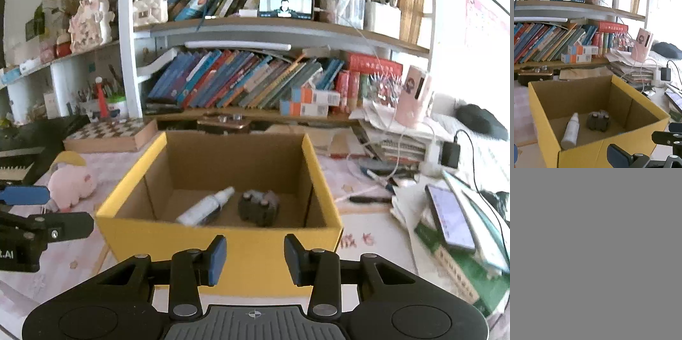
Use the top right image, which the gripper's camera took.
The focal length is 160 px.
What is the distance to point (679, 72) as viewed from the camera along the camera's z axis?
1.362 m

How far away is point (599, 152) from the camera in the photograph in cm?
22.2

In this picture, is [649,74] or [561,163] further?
[649,74]

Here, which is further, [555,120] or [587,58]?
[587,58]

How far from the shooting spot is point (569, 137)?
1.054 ft

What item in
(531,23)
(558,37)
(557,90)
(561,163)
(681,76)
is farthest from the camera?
(681,76)

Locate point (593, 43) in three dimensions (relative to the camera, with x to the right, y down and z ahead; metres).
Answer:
(-0.018, -0.219, 0.850)

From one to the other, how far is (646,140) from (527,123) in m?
0.295

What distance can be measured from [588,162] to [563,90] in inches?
8.42

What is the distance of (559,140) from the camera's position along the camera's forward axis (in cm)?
34.8

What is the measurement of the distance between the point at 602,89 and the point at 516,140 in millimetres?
271

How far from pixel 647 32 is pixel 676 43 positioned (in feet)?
3.775

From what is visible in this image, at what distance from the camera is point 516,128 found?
13.96 inches

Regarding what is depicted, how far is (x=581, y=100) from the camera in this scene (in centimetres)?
43.6

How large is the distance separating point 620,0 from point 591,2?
15.2 cm

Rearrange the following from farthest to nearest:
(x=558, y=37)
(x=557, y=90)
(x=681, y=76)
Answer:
(x=681, y=76)
(x=558, y=37)
(x=557, y=90)

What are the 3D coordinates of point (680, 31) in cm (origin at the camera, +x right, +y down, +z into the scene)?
(97.7, -62.2, 160.6)

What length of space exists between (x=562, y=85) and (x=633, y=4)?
28.87 inches

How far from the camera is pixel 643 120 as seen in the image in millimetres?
368

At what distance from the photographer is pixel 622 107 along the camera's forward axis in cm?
43.3

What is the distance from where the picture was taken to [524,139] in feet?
1.074

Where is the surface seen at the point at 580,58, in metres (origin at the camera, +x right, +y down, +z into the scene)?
(-0.084, -0.128, 0.782)
